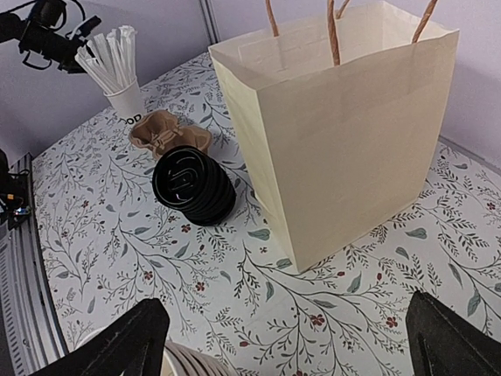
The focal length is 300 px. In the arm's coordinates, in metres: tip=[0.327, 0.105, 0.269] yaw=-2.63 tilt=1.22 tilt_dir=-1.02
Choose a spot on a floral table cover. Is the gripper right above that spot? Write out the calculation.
Floral table cover: pixel (475, 244)
Spot straight below the gripper: (311, 372)
Error right in the picture ≈ 0.246 m
Error up in the picture ≈ 0.134 m
Picture right, in the arm's axes = (cos(yaw), sin(yaw)) = (cos(-2.63), sin(-2.63)) = (-0.872, -0.490)
Picture up, in the arm's axes = (-sin(yaw), cos(yaw)) = (0.490, -0.872)
Move = error right × picture right + error up × picture up = 0.246 × (-0.872, -0.490) + 0.134 × (0.490, -0.872) = (-0.149, -0.237) m
Goal = tip + move = (0.327, 0.105) + (-0.149, -0.237) = (0.178, -0.132) m
Distance to move = √((-0.149)² + (-0.237)²) = 0.280 m
Lined up (within 0.02 m)? 0.280 ≥ 0.02, so no
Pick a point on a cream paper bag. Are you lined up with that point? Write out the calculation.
Cream paper bag: pixel (337, 135)
Spot straight below the gripper: (311, 372)
Error right in the picture ≈ 0.039 m
Error up in the picture ≈ 0.153 m
Picture right, in the arm's axes = (cos(yaw), sin(yaw)) = (cos(-2.63), sin(-2.63)) = (-0.872, -0.490)
Picture up, in the arm's axes = (-sin(yaw), cos(yaw)) = (0.490, -0.872)
Move = error right × picture right + error up × picture up = 0.039 × (-0.872, -0.490) + 0.153 × (0.490, -0.872) = (0.041, -0.153) m
Goal = tip + move = (0.327, 0.105) + (0.041, -0.153) = (0.368, -0.048) m
Distance to move = √(0.041² + (-0.153)²) = 0.158 m
Lined up (within 0.02 m)? 0.158 ≥ 0.02, so no
